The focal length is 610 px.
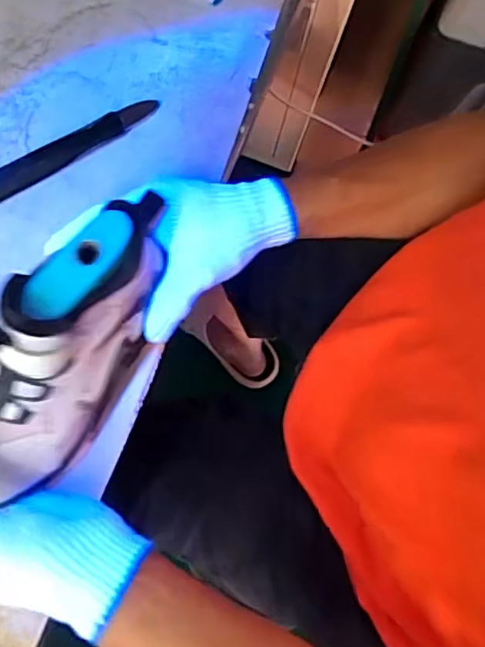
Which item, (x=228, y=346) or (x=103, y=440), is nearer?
(x=103, y=440)

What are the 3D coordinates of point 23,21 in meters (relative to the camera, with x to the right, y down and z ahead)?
(-0.208, -0.288, 0.541)

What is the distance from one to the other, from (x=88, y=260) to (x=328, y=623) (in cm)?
39.9

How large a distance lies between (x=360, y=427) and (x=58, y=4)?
477 mm

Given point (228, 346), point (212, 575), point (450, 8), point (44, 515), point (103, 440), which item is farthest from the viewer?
point (228, 346)

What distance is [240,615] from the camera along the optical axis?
1.377 feet

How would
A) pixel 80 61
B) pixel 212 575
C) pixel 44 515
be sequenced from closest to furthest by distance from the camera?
pixel 44 515
pixel 80 61
pixel 212 575

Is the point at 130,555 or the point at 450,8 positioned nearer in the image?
the point at 130,555

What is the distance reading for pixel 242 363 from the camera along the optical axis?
1.175 m

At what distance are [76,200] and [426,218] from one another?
297 mm

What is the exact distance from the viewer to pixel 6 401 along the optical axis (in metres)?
0.407

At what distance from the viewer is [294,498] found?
617 millimetres

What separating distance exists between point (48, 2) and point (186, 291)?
33.4cm

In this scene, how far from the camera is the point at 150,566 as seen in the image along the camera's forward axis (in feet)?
1.350

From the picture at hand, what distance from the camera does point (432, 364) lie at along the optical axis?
1.489 ft

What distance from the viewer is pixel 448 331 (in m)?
0.438

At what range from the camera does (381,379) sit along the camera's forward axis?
0.512 meters

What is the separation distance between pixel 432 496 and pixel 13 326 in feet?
0.972

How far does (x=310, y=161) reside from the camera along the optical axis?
1.260m

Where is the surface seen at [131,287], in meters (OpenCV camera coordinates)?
(-0.076, -0.025, 0.408)

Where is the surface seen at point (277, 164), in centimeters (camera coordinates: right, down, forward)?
(7.0, -32.6, 121.9)

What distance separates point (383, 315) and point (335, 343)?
5.8 centimetres

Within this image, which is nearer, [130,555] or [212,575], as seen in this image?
[130,555]
